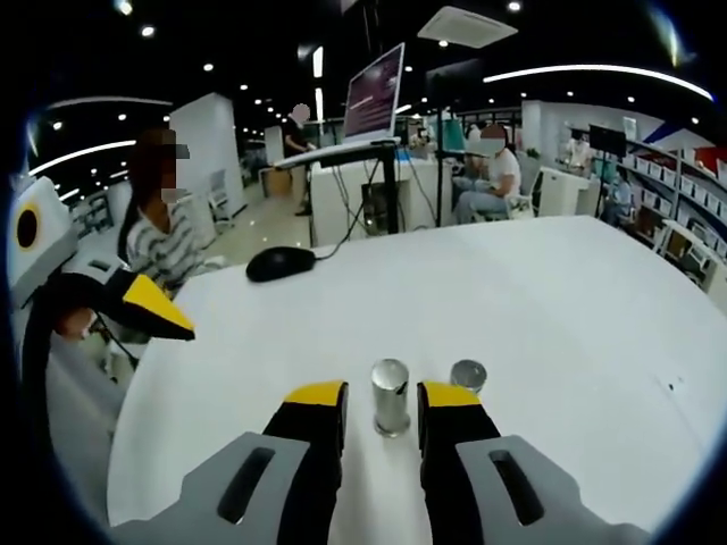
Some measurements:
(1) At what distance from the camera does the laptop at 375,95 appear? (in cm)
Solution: 46.1 cm.
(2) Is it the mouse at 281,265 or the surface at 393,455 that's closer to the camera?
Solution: The surface at 393,455.
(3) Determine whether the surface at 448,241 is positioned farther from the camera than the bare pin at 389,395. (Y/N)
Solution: Y.
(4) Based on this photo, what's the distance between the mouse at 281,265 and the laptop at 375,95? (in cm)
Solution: 46.0 cm.
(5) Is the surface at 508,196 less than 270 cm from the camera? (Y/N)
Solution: Y.
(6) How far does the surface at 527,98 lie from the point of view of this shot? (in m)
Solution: 3.584 m.
